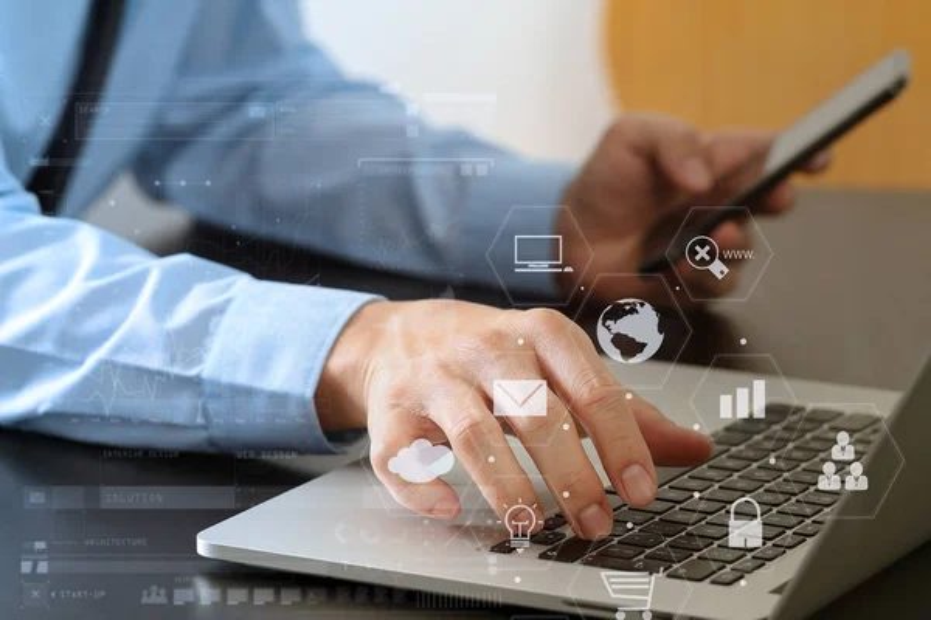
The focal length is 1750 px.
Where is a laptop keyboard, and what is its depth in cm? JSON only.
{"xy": [711, 493], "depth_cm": 77.7}
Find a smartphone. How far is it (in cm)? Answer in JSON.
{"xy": [779, 158], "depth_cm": 84.5}
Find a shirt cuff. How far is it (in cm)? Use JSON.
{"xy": [273, 366], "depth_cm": 81.4}
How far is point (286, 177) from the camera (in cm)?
80.8
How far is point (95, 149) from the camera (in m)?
0.80
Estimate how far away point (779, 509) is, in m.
0.77
